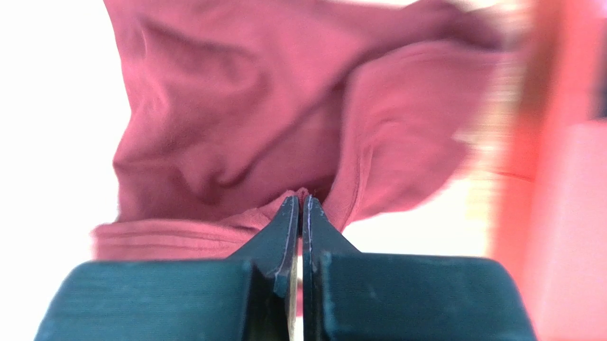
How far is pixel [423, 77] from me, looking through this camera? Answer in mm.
221
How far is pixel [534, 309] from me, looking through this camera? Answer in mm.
268
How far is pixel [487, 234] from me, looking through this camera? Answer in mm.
272
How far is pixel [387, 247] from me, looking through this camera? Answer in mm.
275
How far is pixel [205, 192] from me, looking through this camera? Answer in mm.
249
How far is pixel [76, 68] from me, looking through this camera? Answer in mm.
265
